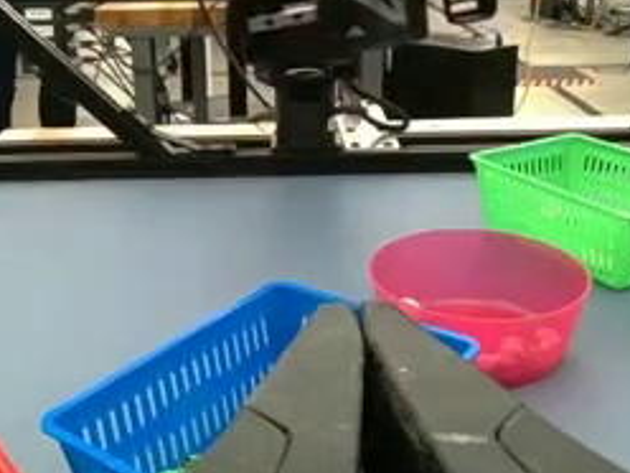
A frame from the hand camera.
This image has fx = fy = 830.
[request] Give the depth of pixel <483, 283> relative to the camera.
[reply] About 511 mm.
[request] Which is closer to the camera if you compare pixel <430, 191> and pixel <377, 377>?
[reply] Pixel <377, 377>.
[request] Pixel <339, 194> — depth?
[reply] About 722 mm.
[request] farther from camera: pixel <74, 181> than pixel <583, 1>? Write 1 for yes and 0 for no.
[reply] 0
